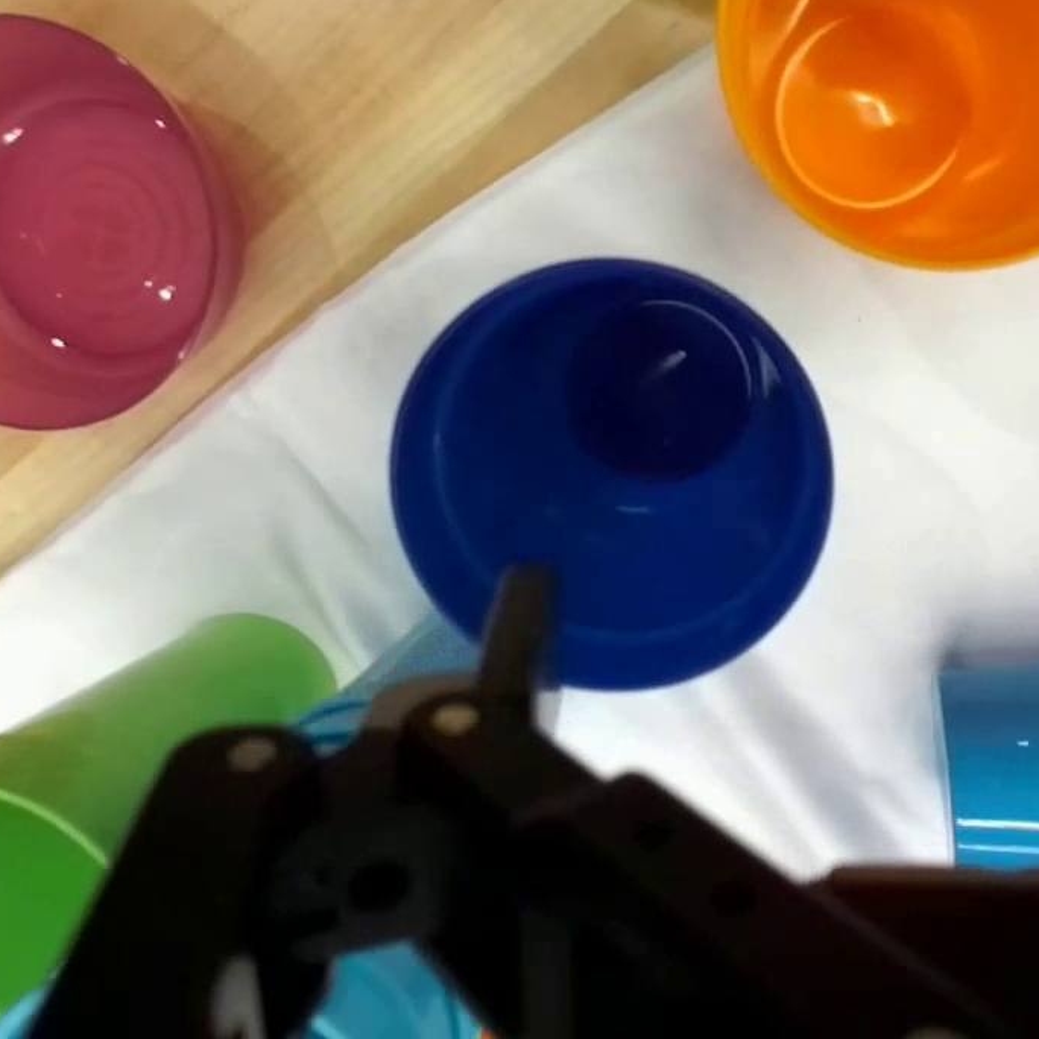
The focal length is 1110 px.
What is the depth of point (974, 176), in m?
0.333
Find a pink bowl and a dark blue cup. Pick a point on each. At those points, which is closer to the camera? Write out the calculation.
Pink bowl: at (34, 219), depth ≈ 37.4 cm
Dark blue cup: at (618, 553), depth ≈ 26.9 cm
Depths: 26.9 < 37.4
Closer to the camera: dark blue cup
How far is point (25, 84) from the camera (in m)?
0.352
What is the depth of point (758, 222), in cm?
35.5
